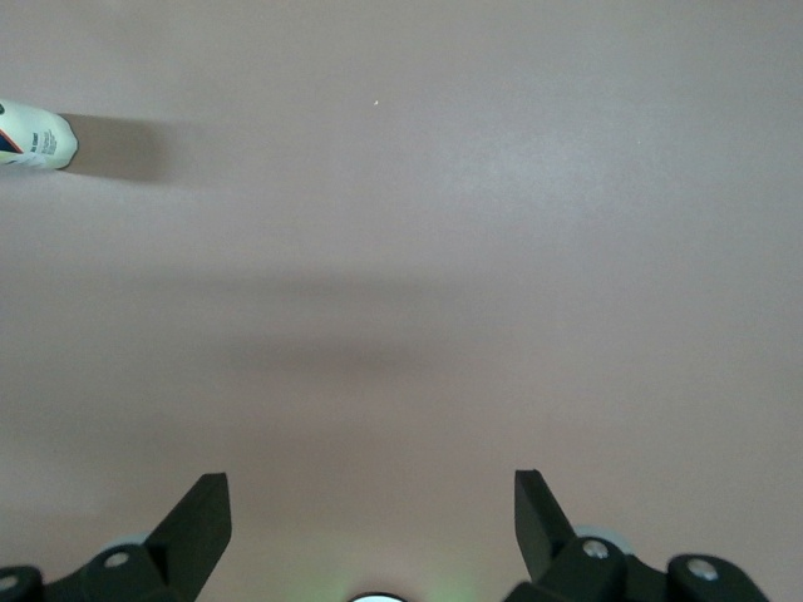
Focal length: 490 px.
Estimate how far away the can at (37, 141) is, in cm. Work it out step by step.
True size ~ 6.7 cm
Endpoints: (34, 166), (41, 109)
Size in pixels = sqrt((41 - 34)**2 + (166 - 109)**2) = 57 px
Depth = focal length * true size / size in pixels = 490 * 6.7 / 57 = 57.6 cm
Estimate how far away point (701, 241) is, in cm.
57.6
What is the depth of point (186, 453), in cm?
69.0
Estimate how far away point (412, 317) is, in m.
0.63
